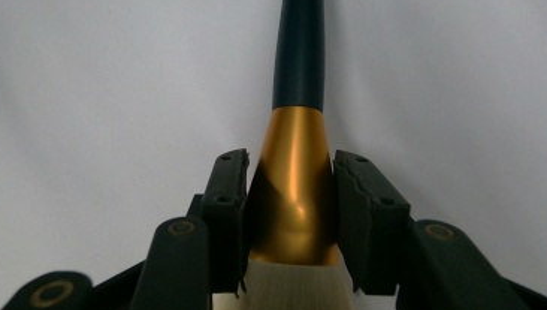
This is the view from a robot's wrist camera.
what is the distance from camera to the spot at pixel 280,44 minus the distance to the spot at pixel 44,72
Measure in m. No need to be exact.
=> About -0.04 meters.
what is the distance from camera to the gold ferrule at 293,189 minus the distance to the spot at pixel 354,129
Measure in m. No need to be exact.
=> About -0.04 meters.
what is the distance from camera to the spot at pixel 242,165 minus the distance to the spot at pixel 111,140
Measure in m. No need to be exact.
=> About -0.04 meters.
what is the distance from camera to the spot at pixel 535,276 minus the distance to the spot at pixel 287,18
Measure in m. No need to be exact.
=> About 0.03 meters.
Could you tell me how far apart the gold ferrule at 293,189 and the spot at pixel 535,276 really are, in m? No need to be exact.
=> About 0.10 meters.
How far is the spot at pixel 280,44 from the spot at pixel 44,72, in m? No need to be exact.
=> About 0.11 meters.
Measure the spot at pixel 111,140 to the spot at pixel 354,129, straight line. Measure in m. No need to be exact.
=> About 0.10 meters.
